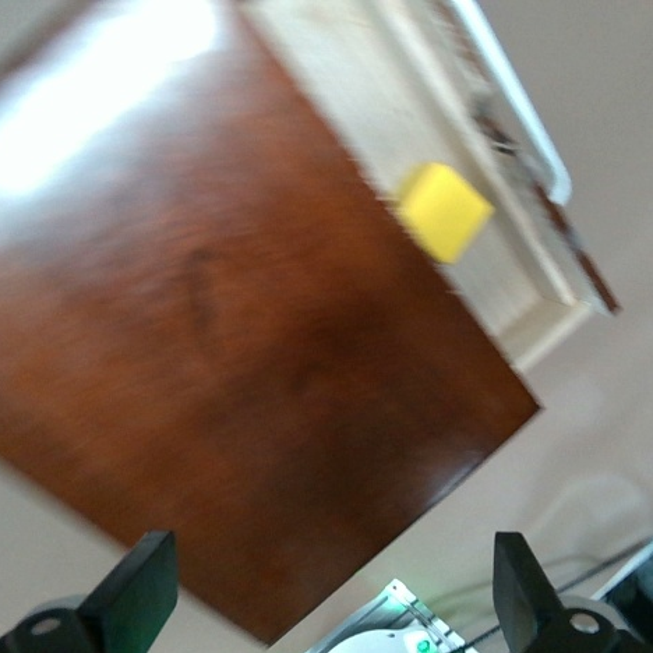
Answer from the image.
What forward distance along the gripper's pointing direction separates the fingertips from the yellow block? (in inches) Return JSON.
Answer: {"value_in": 8}
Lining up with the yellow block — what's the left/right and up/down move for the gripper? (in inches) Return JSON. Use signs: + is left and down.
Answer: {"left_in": -2, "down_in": -5}
